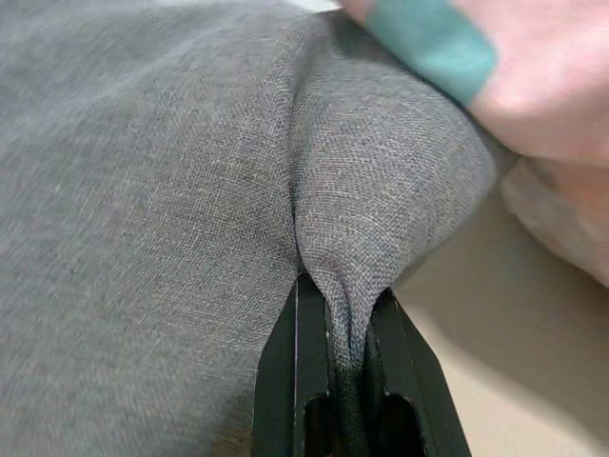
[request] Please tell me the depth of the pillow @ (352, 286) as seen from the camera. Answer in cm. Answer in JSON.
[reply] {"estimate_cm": 8.1}
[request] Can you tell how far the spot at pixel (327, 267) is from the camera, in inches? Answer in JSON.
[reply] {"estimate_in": 3.4}
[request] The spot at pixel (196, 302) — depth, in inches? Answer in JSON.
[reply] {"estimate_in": 3.8}
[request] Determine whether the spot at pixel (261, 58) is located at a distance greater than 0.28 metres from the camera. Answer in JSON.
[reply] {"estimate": false}
